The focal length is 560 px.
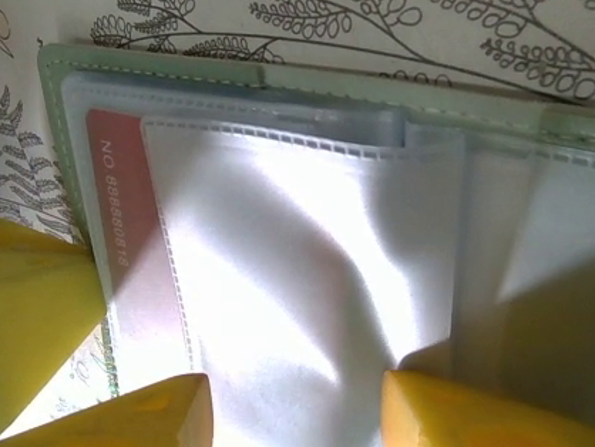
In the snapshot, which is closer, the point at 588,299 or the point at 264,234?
the point at 588,299

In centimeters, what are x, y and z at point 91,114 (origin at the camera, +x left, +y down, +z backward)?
(4.1, -2.2, -10.8)

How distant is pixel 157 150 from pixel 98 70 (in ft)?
0.09

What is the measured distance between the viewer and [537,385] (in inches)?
3.28

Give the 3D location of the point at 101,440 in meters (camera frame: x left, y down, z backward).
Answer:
(0.025, 0.028, -0.072)

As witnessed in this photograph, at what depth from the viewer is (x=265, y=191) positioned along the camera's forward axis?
3.59 inches

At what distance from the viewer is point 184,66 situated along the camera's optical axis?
0.330ft

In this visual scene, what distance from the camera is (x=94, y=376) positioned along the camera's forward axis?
0.17m

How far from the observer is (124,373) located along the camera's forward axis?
0.15 metres

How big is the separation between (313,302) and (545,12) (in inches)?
2.23

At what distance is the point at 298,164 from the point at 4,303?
0.239 feet

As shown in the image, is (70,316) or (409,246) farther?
(70,316)

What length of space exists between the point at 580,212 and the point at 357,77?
1.40 inches

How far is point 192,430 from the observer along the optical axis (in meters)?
0.08

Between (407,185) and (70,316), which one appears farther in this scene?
(70,316)

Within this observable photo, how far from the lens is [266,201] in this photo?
92mm

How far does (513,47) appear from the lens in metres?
0.07
